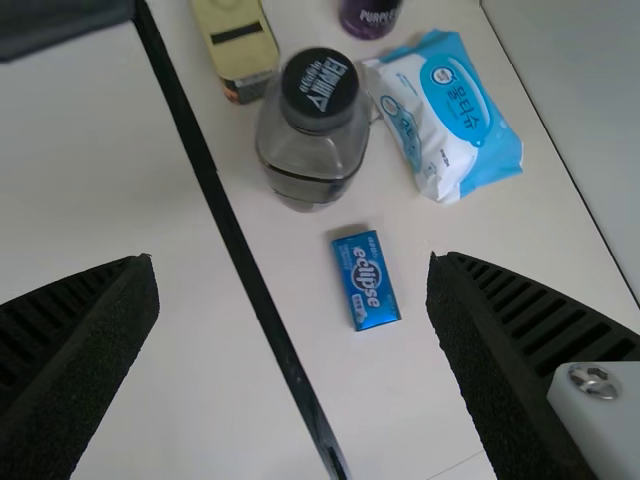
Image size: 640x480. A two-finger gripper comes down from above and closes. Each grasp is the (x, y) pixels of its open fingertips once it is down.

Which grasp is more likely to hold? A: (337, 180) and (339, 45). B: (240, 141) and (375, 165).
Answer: A

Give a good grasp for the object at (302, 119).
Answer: [[249, 117], [383, 128]]

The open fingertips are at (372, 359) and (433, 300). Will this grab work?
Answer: No

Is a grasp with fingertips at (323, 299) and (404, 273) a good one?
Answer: Yes

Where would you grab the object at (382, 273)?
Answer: [[328, 288], [395, 271]]

